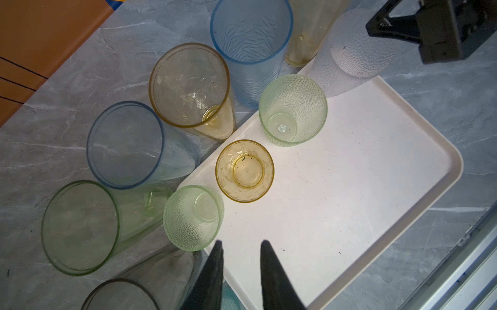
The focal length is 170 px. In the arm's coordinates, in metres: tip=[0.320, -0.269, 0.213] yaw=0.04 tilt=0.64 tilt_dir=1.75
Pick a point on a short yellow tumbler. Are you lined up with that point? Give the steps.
Short yellow tumbler: at (245, 170)
Spot straight below the gripper: (253, 205)
Gap right in the picture ≈ -0.012 m
Gap up in the picture ≈ 0.053 m
Picture right, in the arm's axes = (cos(yaw), sin(yaw)) = (cos(0.04), sin(0.04)) = (0.999, 0.040)
Picture up, in the arm's axes = (-sin(yaw), cos(yaw)) = (-0.040, 0.999)
Move = gap right × picture right + gap up × picture up = -0.012 × (0.999, 0.040) + 0.053 × (-0.040, 0.999) = (-0.014, 0.052) m
New position = tip + move = (0.320, -0.269) + (-0.014, 0.052) = (0.306, -0.217) m
Distance to move = √((-0.014)² + 0.052²) = 0.054 m
Lined up (within 0.02 m)? 0.054 ≥ 0.02, so no
